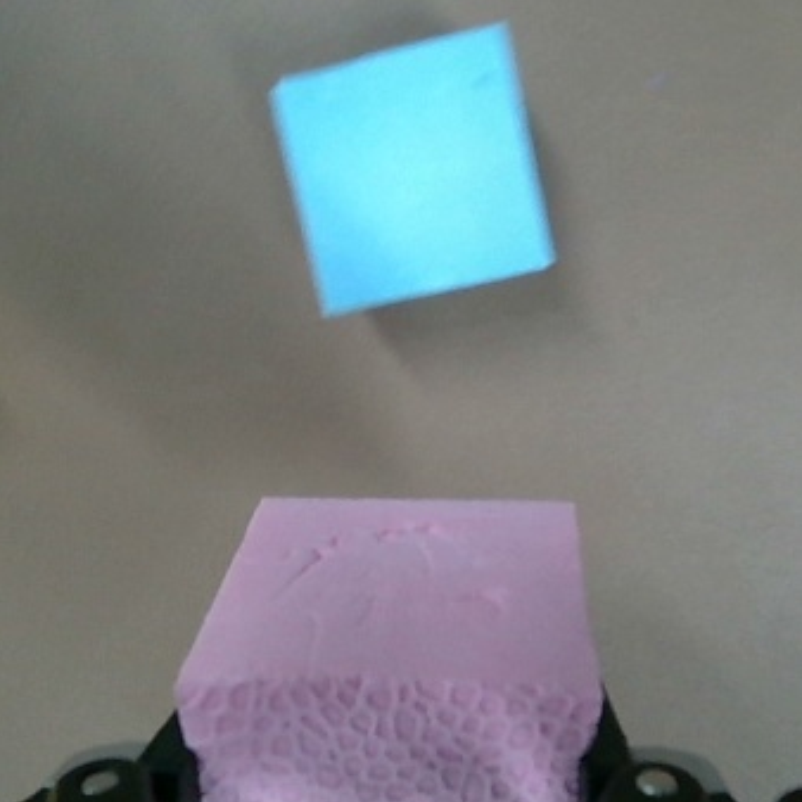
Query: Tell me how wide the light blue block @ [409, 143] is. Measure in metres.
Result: 0.062 m.
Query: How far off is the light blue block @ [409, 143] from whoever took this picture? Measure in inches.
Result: 9.2 in.
